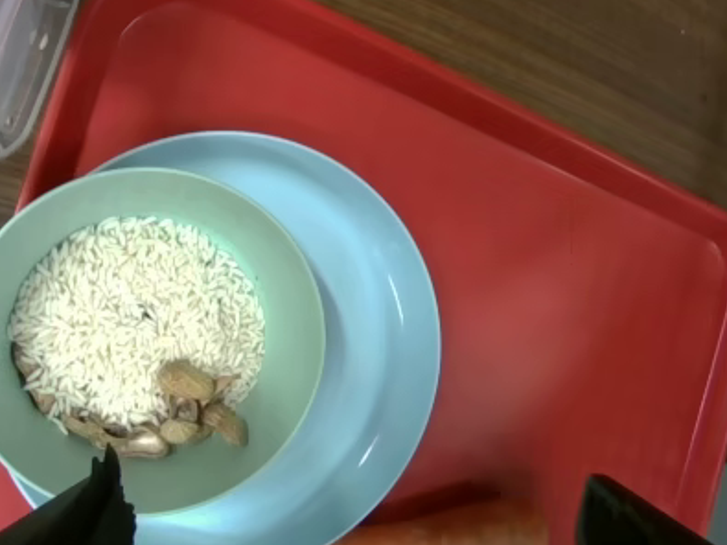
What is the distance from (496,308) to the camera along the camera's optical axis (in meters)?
0.311

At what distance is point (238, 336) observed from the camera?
0.247m

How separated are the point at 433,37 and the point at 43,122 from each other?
18.0 cm

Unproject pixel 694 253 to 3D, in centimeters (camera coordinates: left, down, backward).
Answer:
(-20.3, -1.2, -36.7)

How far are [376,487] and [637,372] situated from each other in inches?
7.17

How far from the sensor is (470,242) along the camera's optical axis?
0.304 meters

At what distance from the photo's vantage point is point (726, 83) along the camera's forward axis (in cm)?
37.5

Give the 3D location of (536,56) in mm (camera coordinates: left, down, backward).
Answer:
(-91, -114, -319)

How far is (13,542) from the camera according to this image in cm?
6.7

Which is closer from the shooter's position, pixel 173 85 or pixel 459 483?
pixel 173 85

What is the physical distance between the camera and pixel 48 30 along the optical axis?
0.718 ft

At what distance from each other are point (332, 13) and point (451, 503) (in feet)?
0.796

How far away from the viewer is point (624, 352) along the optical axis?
34.8 cm

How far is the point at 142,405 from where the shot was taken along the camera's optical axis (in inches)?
8.83

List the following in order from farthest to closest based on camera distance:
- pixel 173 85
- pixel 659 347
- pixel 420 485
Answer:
1. pixel 659 347
2. pixel 420 485
3. pixel 173 85

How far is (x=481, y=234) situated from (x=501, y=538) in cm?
14.9

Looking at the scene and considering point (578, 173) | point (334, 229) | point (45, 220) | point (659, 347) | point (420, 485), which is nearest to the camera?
point (45, 220)

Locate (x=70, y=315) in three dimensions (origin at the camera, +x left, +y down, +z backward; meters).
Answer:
(0.107, 0.016, -0.216)

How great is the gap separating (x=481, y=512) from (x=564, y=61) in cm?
24.0

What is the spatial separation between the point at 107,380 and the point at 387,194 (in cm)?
14.7

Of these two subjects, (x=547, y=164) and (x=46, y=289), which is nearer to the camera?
(x=46, y=289)

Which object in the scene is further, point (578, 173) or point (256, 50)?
point (578, 173)

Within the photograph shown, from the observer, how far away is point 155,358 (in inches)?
8.91
